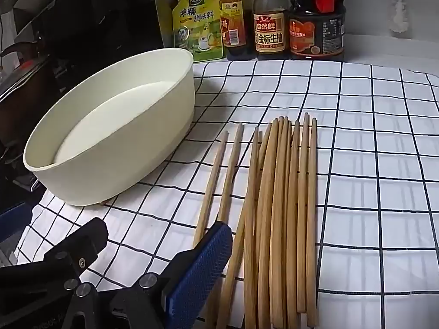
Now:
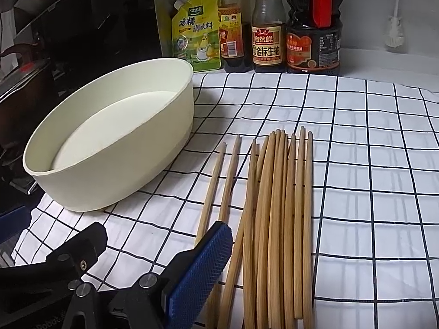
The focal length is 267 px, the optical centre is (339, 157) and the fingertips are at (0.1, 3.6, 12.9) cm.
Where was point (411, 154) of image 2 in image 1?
[418, 140]
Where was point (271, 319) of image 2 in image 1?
[273, 313]
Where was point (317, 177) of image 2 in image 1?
[321, 165]
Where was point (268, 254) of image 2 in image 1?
[270, 245]
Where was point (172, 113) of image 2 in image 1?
[172, 103]
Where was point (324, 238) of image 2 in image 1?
[329, 227]
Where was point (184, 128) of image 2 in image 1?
[185, 118]
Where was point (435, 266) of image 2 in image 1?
out of view
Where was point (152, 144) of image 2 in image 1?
[152, 134]
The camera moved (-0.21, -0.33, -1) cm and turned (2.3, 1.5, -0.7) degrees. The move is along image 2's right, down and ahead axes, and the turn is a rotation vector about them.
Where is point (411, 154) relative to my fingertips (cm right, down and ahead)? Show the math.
Same point in image 1: (418, 140)
Lens distortion: small
Corrected for the turn = (418, 140) rotated by (-2.3, -1.5, 0.7) degrees = (410, 152)
Shift in y = 152 − 154 = -2 px, too small to triangulate
Depth ≈ 32.1 cm
Right of the camera ≈ 8.8 cm
Down from the camera ≈ -0.2 cm
Offset = (right, down, depth) − fingertips = (8.8, -0.2, 32.1) − (0.1, 3.6, 12.9) = (8.7, -3.8, 19.2) cm
Would closing now pinch that exact spot? no
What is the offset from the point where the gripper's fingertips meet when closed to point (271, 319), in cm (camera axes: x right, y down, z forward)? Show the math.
Same point in image 1: (273, 313)
Lens distortion: too large to triangulate
Depth ≈ 15.9 cm
Right of the camera ≈ -4.8 cm
Down from the camera ≈ 11.5 cm
Offset = (right, down, depth) − fingertips = (-4.8, 11.5, 15.9) − (0.1, 3.6, 12.9) = (-4.9, 7.9, 3.0) cm
Would closing now pinch that exact spot? no
